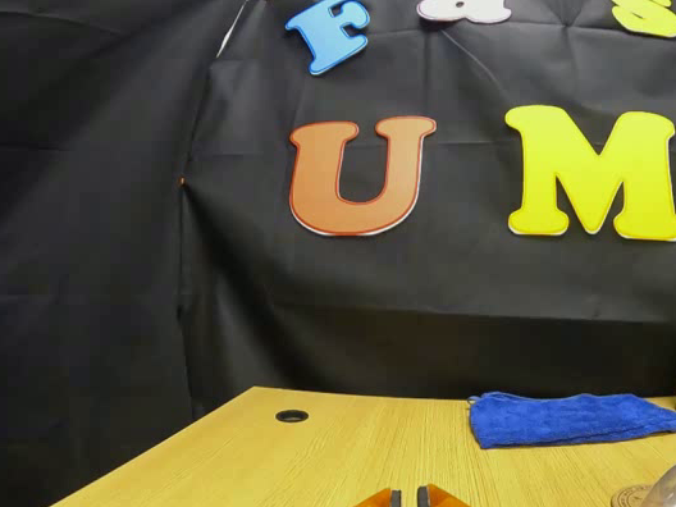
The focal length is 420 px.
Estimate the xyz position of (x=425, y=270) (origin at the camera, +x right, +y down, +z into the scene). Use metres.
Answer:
(0.150, 0.032, 0.683)

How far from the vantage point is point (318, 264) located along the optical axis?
748 millimetres

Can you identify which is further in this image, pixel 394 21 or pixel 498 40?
pixel 394 21

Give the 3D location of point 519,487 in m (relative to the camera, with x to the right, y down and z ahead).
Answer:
(0.182, 0.275, 0.325)

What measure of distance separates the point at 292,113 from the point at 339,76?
14.5cm

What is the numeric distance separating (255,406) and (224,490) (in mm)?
270

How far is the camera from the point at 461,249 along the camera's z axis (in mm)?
672

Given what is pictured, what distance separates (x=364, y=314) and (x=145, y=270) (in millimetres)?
431

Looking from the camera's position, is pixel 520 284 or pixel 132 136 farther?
pixel 132 136

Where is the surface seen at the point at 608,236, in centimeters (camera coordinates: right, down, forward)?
(45.6, -5.2, 58.4)

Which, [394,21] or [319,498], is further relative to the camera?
[394,21]

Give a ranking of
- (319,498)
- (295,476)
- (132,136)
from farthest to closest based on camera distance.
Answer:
1. (132,136)
2. (295,476)
3. (319,498)

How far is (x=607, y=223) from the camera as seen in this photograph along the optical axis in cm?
58.8

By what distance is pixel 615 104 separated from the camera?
1.996 ft

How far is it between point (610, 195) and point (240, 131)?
76.2 cm

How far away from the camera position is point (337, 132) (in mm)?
820

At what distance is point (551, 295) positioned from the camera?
60.0cm

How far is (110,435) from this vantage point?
59.4 cm

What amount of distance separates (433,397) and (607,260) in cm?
41.4

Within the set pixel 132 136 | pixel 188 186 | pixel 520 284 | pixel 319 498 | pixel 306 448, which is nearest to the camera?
pixel 319 498

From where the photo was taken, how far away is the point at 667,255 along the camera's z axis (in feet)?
1.759

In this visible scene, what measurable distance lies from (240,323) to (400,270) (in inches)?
13.79

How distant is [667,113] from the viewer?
561mm
